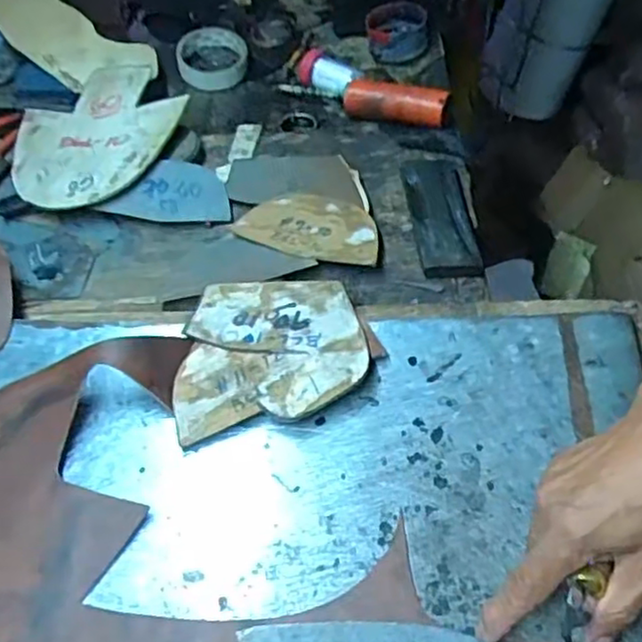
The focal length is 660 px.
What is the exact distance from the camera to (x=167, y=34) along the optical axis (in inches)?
33.67

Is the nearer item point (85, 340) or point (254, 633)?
point (254, 633)

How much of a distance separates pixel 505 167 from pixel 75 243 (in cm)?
130.2

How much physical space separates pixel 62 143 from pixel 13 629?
47.9 cm

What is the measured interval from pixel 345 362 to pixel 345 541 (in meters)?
0.126

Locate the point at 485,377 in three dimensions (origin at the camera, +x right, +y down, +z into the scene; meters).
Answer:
(0.120, 0.041, 0.482)

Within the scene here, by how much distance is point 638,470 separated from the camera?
1.112ft

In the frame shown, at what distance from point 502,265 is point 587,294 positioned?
0.555 metres

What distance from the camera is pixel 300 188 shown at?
65.1 centimetres

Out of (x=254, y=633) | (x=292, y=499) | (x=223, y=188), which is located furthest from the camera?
(x=223, y=188)

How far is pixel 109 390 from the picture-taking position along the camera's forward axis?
511 mm

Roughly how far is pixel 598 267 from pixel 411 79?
908mm

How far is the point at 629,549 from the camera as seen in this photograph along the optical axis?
0.336 meters

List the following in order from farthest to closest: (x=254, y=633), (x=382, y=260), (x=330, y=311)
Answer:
(x=382, y=260) → (x=330, y=311) → (x=254, y=633)

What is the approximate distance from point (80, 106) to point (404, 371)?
489 millimetres

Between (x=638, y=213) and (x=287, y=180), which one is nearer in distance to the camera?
(x=287, y=180)

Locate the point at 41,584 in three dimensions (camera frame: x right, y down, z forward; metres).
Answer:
(-0.175, 0.165, 0.416)

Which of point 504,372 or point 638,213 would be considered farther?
point 638,213

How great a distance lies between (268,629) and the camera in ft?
1.280

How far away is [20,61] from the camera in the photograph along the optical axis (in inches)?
32.79

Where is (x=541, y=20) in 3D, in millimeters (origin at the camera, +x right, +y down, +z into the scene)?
(646, -881, 1951)

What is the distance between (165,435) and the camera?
18.92 inches

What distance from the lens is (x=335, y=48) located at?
0.867 metres
